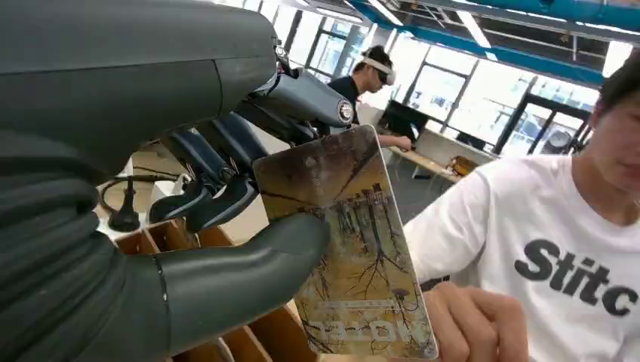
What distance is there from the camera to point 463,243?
0.560m

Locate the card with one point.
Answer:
(346, 241)
